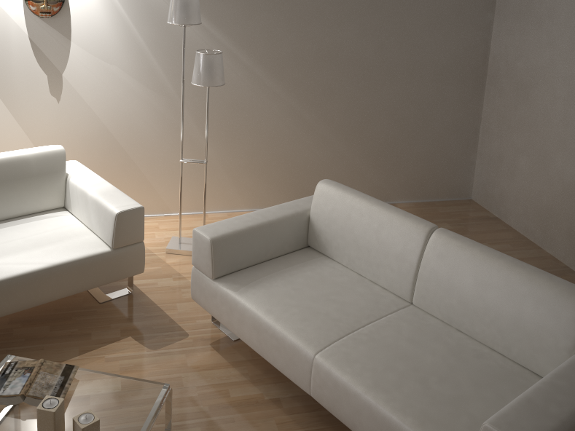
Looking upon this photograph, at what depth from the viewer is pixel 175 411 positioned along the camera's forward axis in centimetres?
289

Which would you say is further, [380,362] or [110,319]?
[110,319]

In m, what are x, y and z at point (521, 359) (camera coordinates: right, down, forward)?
(0.90, 0.54, 2.67)

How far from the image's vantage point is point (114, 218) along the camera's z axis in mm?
3296

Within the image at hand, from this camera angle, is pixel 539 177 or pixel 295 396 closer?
pixel 295 396

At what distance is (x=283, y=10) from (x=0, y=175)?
215cm

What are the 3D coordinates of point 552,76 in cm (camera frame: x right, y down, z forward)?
(177, -92, 427)

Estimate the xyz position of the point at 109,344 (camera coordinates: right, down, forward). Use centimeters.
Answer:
(-87, 62, 327)

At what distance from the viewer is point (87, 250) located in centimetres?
330

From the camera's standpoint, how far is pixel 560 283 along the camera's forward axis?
258 cm

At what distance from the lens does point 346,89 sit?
468 centimetres

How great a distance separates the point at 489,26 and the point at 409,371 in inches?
125

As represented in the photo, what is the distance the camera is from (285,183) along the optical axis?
4.85 meters

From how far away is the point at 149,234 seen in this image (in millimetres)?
4391

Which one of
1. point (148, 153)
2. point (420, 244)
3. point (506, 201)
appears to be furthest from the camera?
point (506, 201)

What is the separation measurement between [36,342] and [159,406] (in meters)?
1.02

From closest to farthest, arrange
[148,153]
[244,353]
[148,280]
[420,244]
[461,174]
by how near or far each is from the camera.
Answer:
1. [420,244]
2. [244,353]
3. [148,280]
4. [148,153]
5. [461,174]

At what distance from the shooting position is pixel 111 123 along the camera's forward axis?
429 centimetres

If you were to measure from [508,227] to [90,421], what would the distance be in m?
3.54

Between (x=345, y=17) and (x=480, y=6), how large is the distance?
1092 millimetres

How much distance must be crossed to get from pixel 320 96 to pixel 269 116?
0.41m

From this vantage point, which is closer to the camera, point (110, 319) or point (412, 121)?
point (110, 319)

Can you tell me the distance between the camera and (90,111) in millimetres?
4225
